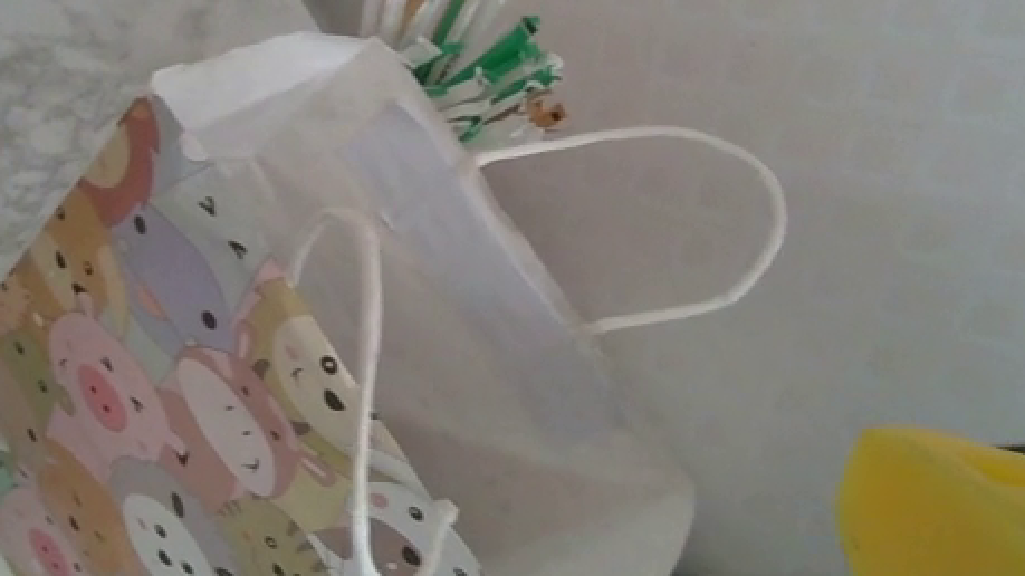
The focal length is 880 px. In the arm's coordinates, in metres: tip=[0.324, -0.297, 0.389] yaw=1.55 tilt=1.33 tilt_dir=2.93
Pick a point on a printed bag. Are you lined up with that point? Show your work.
Printed bag: pixel (152, 402)
Going straight down, the gripper lands: below the picture
Error right in the picture ≈ 0.042 m
Error up in the picture ≈ 0.104 m
Picture right, in the arm's axes = (cos(yaw), sin(yaw)) = (cos(1.55), sin(1.55)) = (0.021, 1.000)
Picture up, in the arm's axes = (-sin(yaw), cos(yaw)) = (-1.000, 0.021)
Move = error right * picture right + error up * picture up = 0.042 * (0.021, 1.000) + 0.104 * (-1.000, 0.021) = (-0.103, 0.044) m
Target = tip + move = (0.324, -0.297) + (-0.103, 0.044) = (0.221, -0.253) m
Length of the move = sqrt((-0.103)^2 + 0.044^2) = 0.112 m
Lined up (within 0.02 m)? 0.112 >= 0.02, so no
